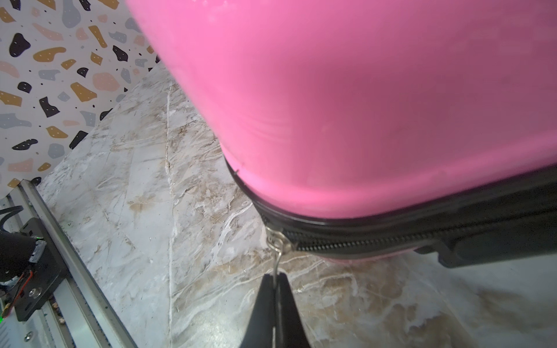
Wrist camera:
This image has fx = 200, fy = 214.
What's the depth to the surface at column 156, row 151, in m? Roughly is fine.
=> 0.37 m
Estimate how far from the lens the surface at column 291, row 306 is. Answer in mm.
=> 72 mm
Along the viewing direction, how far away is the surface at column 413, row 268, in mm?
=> 166 mm
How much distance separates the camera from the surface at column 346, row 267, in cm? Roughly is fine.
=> 18 cm
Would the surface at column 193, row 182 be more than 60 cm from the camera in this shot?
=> no
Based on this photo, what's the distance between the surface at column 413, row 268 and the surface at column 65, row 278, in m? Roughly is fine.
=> 0.45 m
